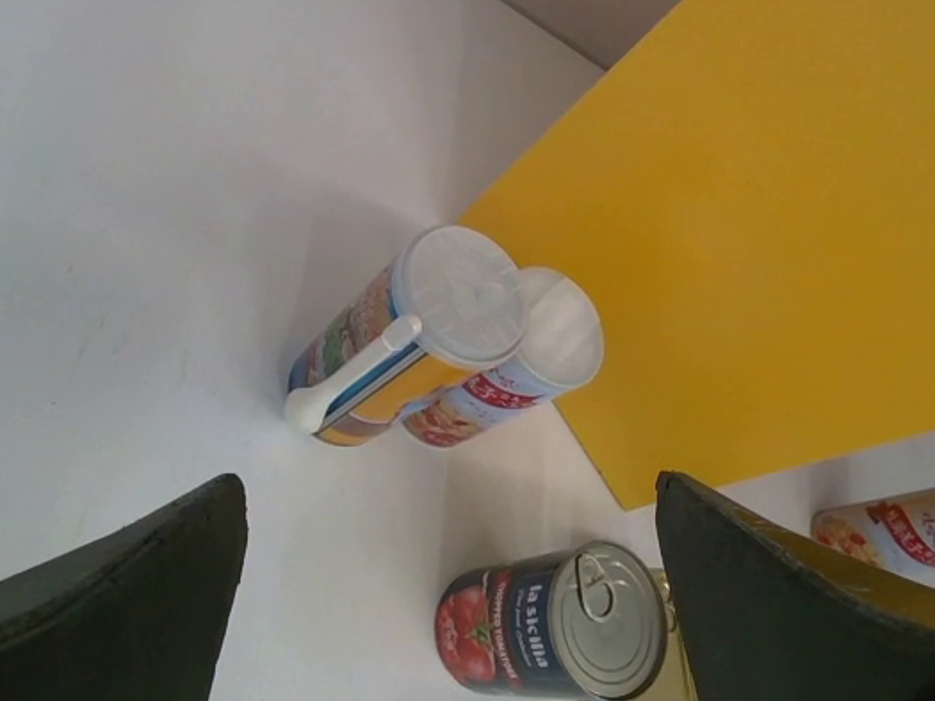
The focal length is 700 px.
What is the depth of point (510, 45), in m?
0.609
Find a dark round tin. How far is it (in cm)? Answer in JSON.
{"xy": [558, 625], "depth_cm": 31.5}
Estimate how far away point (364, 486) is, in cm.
40.1
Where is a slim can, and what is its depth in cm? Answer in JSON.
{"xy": [558, 356], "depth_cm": 34.6}
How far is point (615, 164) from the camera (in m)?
0.381
